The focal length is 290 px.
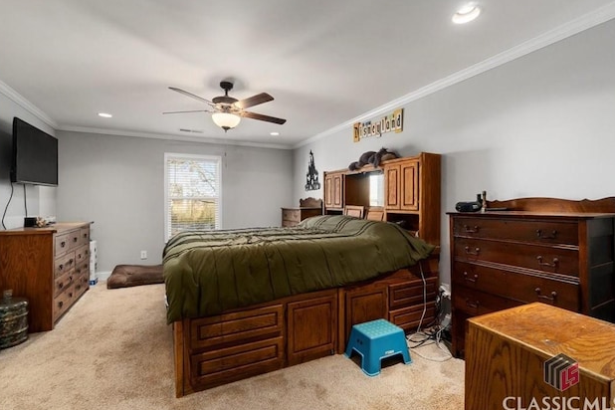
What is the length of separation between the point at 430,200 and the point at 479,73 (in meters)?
1.25

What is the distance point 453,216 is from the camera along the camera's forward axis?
7.81 ft

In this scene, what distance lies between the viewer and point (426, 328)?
295 cm

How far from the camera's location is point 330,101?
140 inches

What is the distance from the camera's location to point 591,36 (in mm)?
1970

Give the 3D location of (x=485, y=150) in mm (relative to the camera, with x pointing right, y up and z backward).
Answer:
(1613, 494, -2648)

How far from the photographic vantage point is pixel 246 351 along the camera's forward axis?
7.03 feet

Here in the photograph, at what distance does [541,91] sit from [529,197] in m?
0.82

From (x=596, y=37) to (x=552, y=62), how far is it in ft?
0.84

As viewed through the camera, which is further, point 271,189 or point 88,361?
point 271,189

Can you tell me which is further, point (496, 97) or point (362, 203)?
point (362, 203)

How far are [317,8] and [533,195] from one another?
6.99 ft

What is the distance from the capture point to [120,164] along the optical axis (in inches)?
199

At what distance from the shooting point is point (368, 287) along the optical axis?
8.64ft

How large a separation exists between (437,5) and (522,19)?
66 cm

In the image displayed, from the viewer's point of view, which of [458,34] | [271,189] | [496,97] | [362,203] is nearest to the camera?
[458,34]

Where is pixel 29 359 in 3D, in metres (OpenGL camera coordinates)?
(-2.27, -1.26, -2.40)

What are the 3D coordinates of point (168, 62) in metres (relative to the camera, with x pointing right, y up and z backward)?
(-1.21, 1.24, -2.53)

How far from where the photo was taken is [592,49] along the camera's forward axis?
1972 millimetres

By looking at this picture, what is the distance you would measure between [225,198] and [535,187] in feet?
16.3

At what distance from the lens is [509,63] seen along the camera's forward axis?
244cm

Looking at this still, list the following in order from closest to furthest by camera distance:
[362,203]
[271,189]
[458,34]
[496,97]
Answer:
[458,34]
[496,97]
[362,203]
[271,189]

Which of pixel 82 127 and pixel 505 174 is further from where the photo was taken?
pixel 82 127
